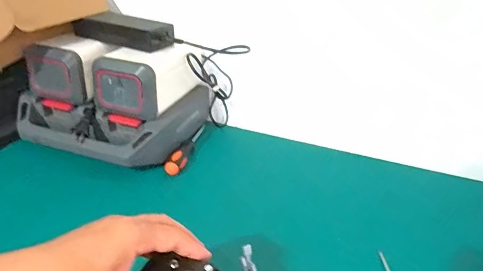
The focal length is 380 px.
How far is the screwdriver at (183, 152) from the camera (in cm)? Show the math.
Edge pixels: (205, 126), (163, 168)
Real size across the line of sight ≈ 10.6 cm
Apparent size = sqrt((205 - 163)^2 + (168 - 126)^2) = 59 px
Distance = focal length * real size / apparent size = 380 * 10.6 / 59 = 68.3 cm
